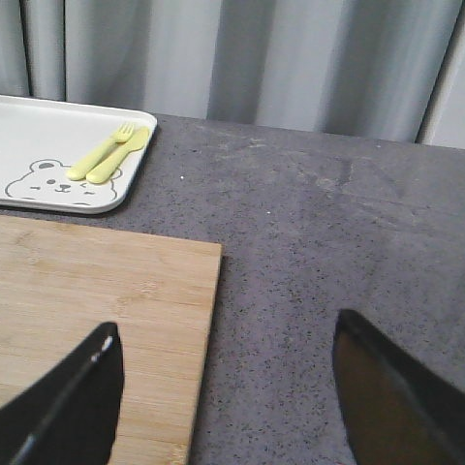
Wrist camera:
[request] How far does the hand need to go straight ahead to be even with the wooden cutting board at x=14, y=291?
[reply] approximately 22.7 cm
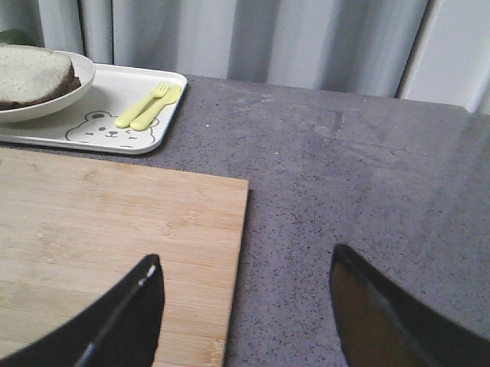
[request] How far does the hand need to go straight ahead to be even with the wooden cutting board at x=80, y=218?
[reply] approximately 22.4 cm
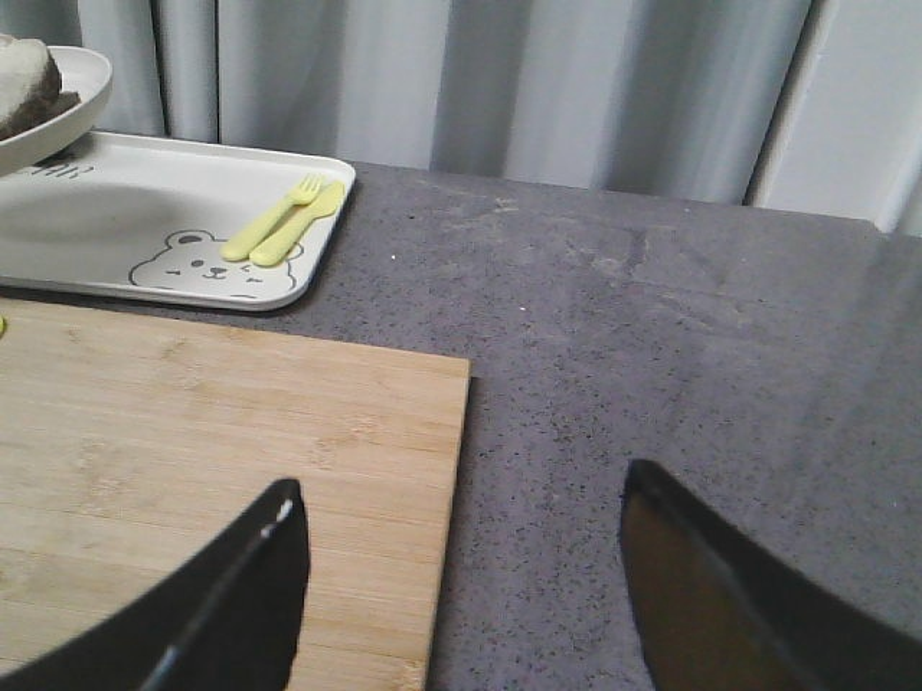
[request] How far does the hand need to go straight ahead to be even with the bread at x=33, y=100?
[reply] approximately 33.4 cm
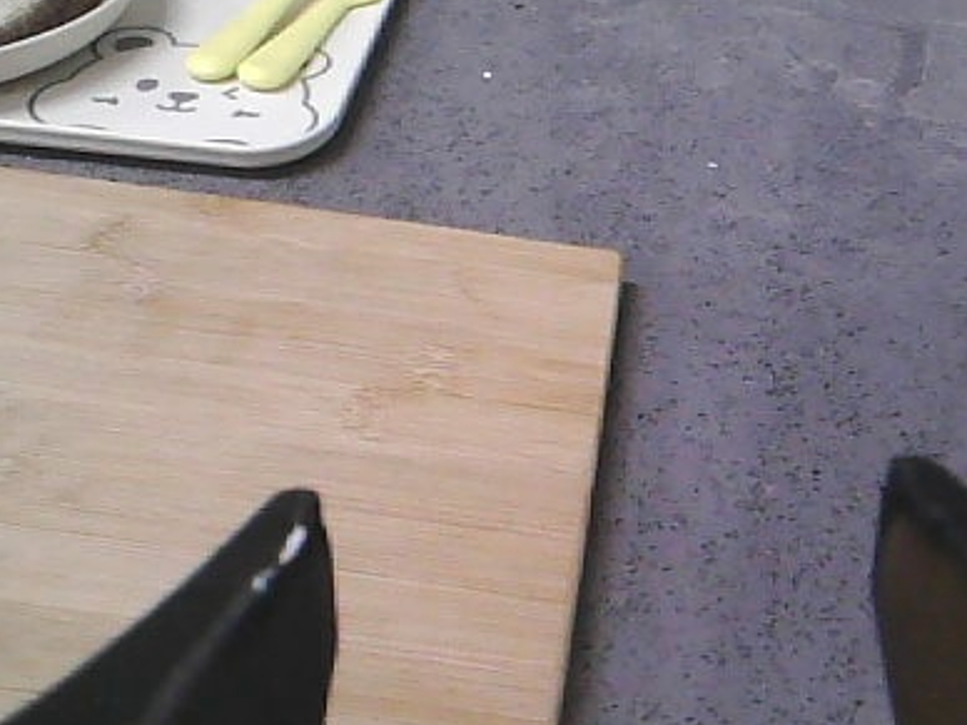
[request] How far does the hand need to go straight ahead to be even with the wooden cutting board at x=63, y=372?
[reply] approximately 22.7 cm
